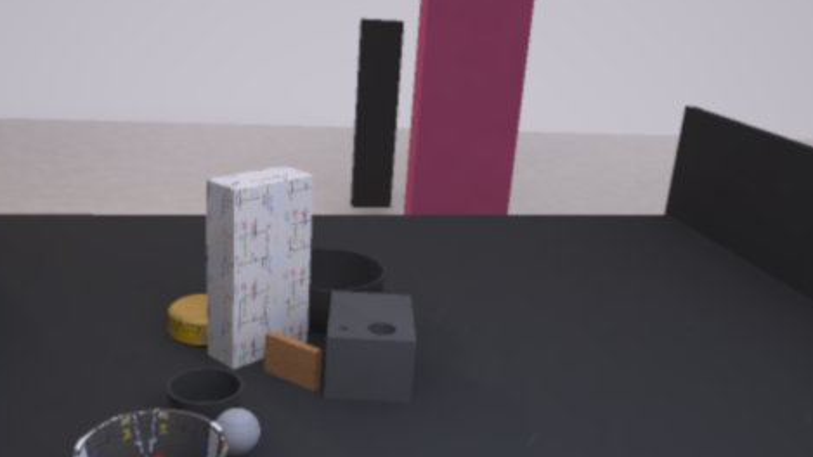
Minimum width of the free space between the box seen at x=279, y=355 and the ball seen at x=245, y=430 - 5 inches
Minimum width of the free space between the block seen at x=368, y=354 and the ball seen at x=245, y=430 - 4 inches
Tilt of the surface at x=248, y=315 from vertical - 0 deg
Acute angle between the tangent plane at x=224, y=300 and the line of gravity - 0 deg
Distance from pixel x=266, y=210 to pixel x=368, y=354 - 7 inches
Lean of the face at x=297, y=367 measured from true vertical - 0 deg
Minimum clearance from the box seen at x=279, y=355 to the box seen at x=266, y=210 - 1 inch
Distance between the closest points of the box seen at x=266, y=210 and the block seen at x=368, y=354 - 1 inch
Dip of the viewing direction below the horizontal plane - 18 deg
